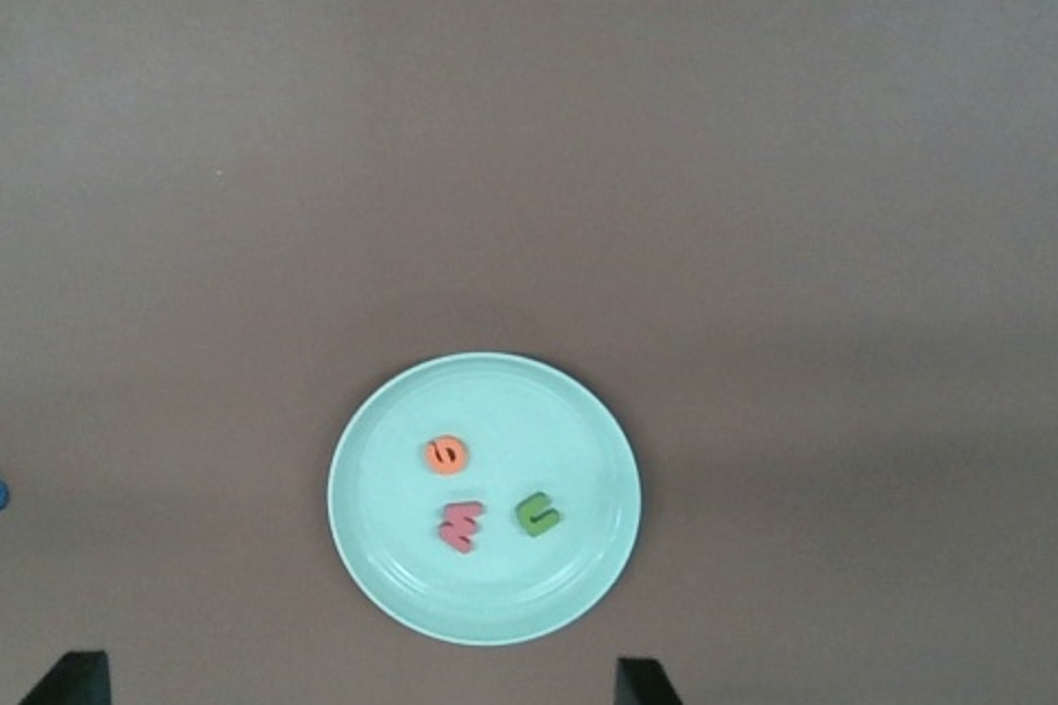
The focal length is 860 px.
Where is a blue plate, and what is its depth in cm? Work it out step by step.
Position in the image: (537, 437)
Opposite edges: (329, 498), (639, 498)
Span in pixels = 639 - 329 = 310 px
Real span ≈ 19.7 cm
Distance from the camera = focal length * real span / span in pixels = 860 * 19.7 / 310 = 54.7 cm
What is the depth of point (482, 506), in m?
0.566
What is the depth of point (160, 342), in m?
0.562
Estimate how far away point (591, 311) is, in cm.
53.6
